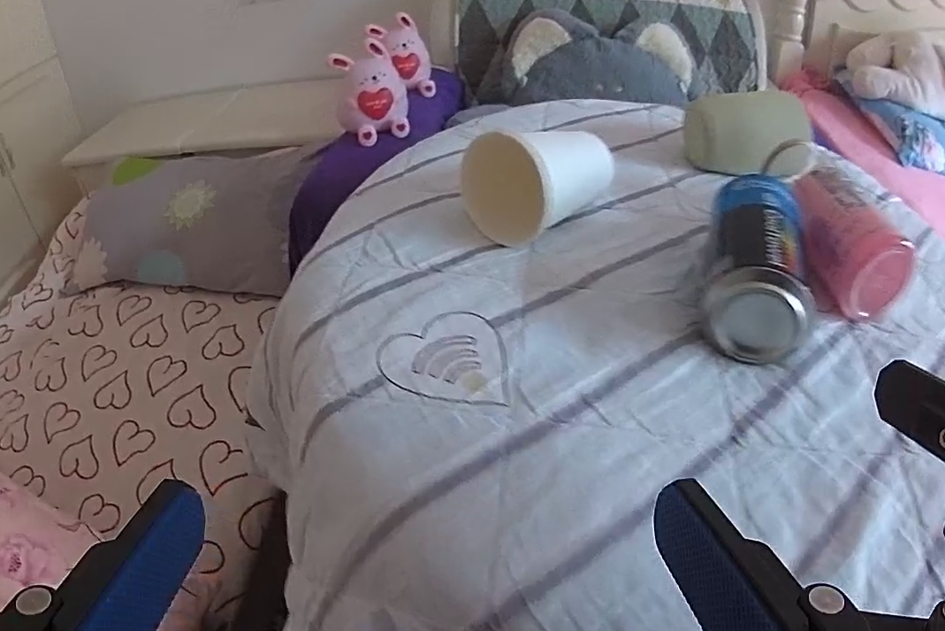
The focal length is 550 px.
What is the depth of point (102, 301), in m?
1.055
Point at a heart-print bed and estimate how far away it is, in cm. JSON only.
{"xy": [102, 365], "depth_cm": 91.6}
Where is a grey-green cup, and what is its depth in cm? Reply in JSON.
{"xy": [748, 130], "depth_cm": 36.9}
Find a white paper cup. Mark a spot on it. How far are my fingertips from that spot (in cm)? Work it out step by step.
Where the fingertips would meet: at (423, 469), depth ≈ 13.1 cm
White paper cup: at (536, 185), depth ≈ 30.7 cm
Ahead = object depth - fingertip depth = 30.7 - 13.1 = 17.6 cm
Right of the fingertips ≈ 6.5 cm
Down from the fingertips ≈ -11.7 cm
Straight-line distance = √(ahead² + right² + down²) = √(17.6² + 6.5² + (-11.7)²) = 22.1 cm
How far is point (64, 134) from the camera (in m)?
1.592
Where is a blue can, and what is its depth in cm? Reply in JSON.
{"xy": [757, 276], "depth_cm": 22.9}
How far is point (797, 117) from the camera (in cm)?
35.6
